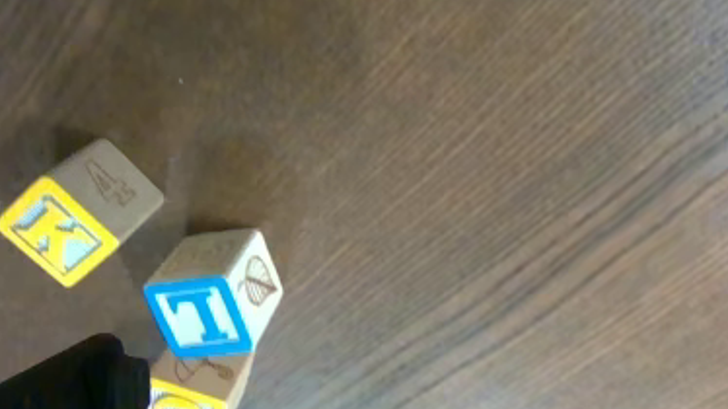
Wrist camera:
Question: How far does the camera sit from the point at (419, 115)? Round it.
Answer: About 20 cm.

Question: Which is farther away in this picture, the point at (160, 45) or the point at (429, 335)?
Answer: The point at (429, 335).

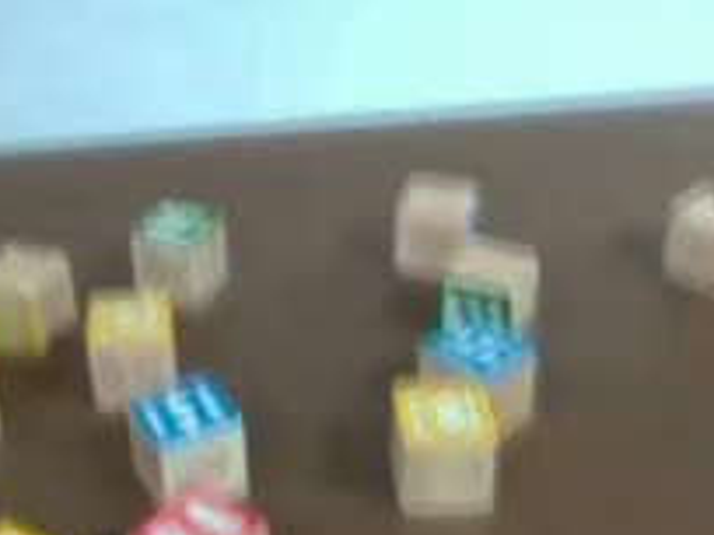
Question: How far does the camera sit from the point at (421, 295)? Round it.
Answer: About 49 cm.

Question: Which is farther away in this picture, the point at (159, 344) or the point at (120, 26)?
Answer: The point at (120, 26).

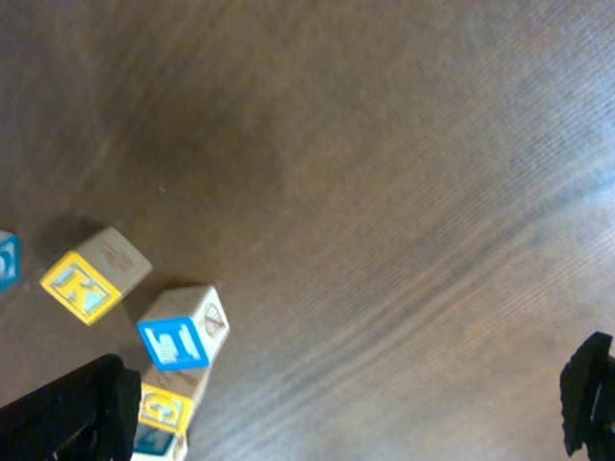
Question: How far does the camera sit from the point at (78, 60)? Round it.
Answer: About 19 cm.

